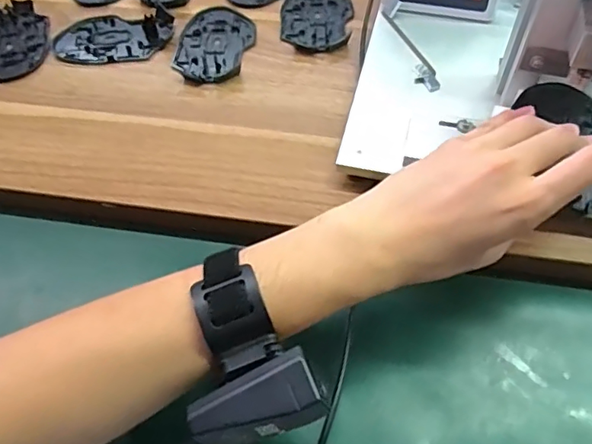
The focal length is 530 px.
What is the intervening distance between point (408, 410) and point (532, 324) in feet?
0.358

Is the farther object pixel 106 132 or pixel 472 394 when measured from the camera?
pixel 106 132

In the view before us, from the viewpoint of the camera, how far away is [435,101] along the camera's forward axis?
0.433m

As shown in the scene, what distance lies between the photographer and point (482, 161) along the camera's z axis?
293 millimetres

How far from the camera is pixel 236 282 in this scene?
0.288m

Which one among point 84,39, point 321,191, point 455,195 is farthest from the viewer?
point 84,39

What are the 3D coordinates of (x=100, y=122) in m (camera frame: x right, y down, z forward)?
(-0.172, -0.089, 0.470)

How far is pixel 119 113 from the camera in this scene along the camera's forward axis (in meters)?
0.476

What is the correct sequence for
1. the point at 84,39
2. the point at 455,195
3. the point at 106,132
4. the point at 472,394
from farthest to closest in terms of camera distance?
1. the point at 84,39
2. the point at 106,132
3. the point at 472,394
4. the point at 455,195

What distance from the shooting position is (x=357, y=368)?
362 millimetres

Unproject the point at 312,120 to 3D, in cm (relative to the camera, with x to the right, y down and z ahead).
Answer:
(1.5, -8.9, 46.0)

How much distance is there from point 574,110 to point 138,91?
0.366 metres

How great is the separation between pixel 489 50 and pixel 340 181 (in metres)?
0.191

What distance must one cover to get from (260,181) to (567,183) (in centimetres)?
22.8

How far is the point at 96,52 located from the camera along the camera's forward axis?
516mm

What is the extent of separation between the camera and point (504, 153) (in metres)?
0.290

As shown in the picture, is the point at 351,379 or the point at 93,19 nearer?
the point at 351,379

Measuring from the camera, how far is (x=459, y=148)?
30.8 cm

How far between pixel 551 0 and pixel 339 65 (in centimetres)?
21.2

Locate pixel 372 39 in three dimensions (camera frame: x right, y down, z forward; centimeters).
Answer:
(7.0, -16.9, 47.7)

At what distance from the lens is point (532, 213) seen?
28.2 centimetres

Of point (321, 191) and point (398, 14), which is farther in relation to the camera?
point (398, 14)

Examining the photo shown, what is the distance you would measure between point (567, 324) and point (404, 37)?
0.278 metres
